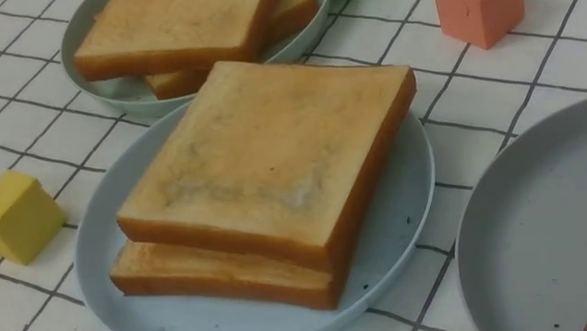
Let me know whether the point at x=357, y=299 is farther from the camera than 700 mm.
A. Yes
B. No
B
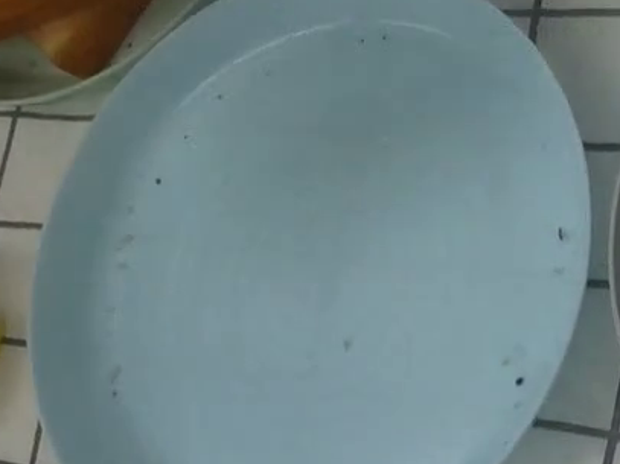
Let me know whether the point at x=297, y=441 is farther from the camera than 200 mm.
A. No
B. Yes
B
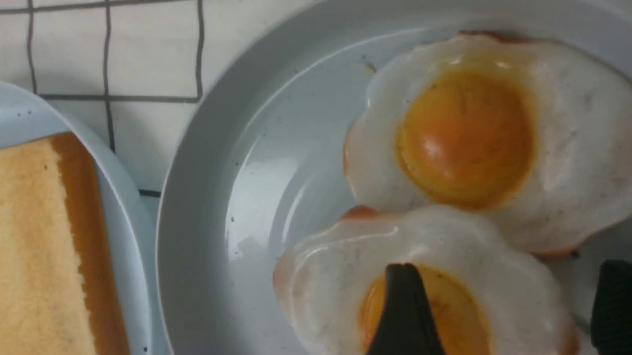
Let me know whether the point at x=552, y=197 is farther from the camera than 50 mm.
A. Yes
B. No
A
